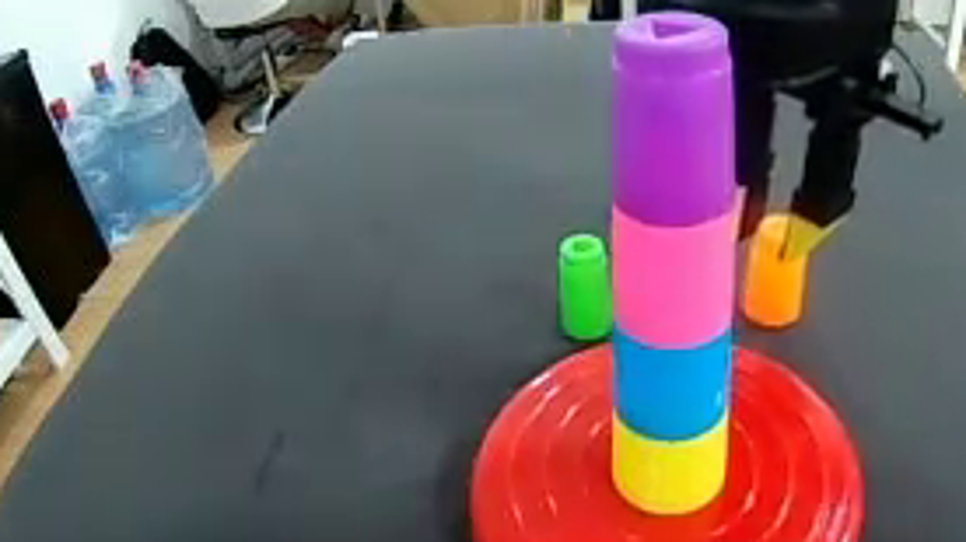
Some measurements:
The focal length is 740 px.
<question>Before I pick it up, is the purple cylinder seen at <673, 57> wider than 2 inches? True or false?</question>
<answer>false</answer>
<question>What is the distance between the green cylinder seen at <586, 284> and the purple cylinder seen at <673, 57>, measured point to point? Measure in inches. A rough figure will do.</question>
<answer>8 inches</answer>
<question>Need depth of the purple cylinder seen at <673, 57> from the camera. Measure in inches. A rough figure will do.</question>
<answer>7 inches</answer>
